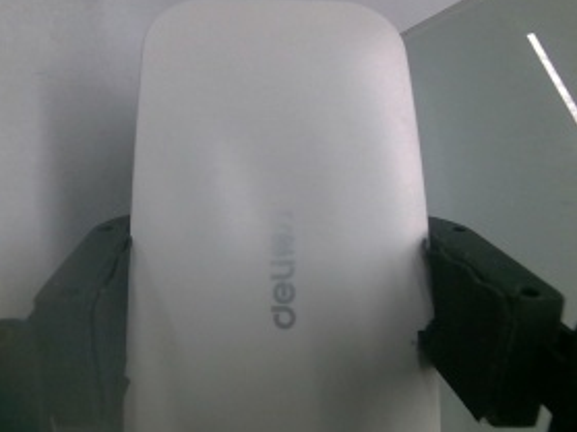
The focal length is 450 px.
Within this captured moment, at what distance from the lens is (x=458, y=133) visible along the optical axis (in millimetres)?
113

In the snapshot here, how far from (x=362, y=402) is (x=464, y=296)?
23 mm

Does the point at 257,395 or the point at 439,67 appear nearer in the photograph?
the point at 257,395

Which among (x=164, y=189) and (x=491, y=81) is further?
(x=491, y=81)

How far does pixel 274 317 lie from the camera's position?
0.243ft

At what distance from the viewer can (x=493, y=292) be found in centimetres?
7.0

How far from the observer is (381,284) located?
79mm

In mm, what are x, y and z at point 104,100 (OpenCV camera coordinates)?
(-57, -36, 133)

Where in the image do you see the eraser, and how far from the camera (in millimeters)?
[280, 228], 79 millimeters

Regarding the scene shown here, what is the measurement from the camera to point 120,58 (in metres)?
0.143

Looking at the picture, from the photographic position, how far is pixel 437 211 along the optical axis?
0.369ft

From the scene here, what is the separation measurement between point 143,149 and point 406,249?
5.1 centimetres

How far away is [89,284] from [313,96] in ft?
0.177

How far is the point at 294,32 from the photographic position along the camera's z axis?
0.093 m

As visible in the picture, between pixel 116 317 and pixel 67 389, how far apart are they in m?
0.013

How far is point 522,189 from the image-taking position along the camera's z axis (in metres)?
0.105

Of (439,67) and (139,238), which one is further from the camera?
(439,67)

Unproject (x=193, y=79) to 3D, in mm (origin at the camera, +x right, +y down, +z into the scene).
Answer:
(-19, -27, 87)
